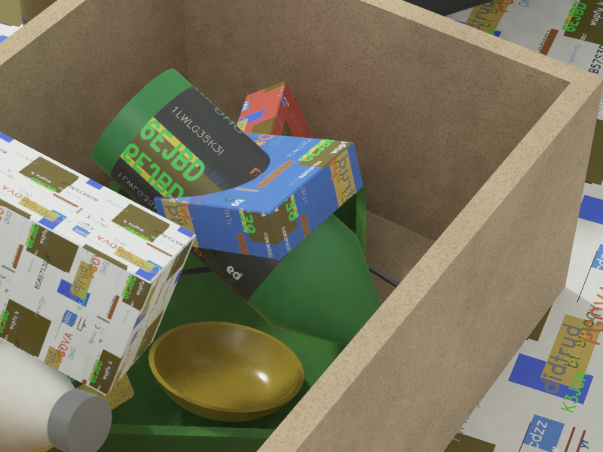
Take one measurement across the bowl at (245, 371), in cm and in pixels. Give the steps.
Actual size: about 8.8 cm
Edge pixels: (152, 371), (303, 371)
Apparent size = 303 - 152 = 151 px
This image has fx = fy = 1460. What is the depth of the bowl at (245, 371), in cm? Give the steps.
Depth = focal length * actual size / apparent size = 1460 * 8.8 / 151 = 85.1 cm
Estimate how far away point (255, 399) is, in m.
0.85
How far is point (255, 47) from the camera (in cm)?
94.3
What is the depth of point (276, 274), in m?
0.77
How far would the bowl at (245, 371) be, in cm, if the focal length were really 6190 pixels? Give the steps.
Depth = focal length * actual size / apparent size = 6190 * 8.8 / 151 = 360.7 cm
